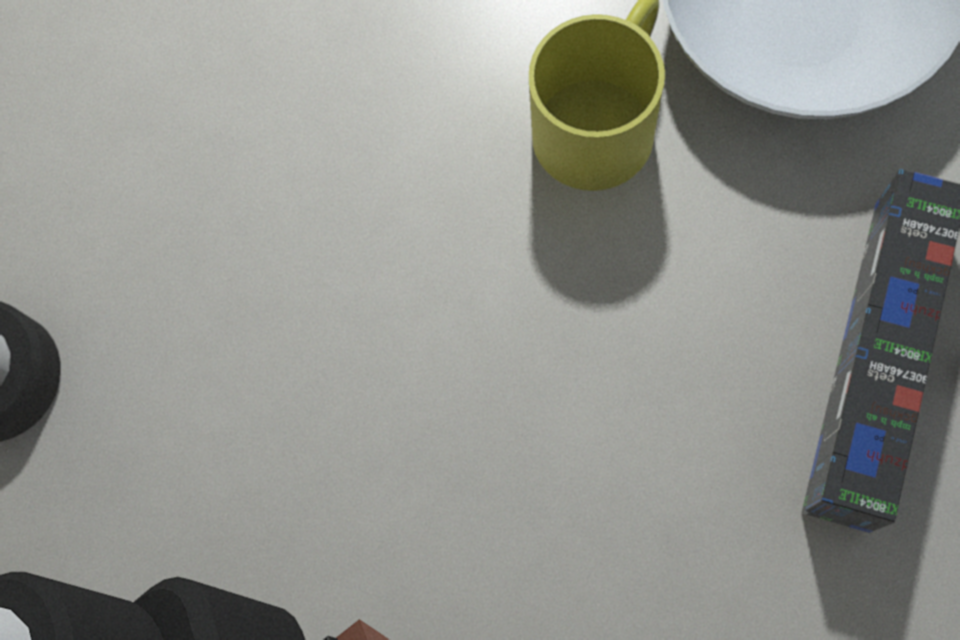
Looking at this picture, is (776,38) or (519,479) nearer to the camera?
(519,479)

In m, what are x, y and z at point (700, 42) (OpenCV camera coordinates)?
(0.134, -0.168, 0.719)

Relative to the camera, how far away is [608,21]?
662mm

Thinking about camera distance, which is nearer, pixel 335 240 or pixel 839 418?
pixel 839 418

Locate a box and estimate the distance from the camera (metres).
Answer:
(885, 354), 0.622 metres

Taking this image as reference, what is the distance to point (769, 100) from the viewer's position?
70.4 centimetres

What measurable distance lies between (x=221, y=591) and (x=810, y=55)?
519 millimetres

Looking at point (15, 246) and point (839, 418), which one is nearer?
point (839, 418)

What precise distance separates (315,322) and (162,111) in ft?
0.572

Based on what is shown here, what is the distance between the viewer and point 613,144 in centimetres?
65.4

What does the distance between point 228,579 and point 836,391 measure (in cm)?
35.4

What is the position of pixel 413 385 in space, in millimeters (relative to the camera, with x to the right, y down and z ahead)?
(-39, 38, 690)

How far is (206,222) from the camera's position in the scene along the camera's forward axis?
727mm

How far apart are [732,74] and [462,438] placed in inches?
10.73

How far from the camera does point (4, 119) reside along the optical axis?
29.76 inches

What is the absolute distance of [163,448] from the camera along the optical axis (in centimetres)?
69.0

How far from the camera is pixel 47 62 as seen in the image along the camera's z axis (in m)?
0.765

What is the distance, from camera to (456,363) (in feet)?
2.271
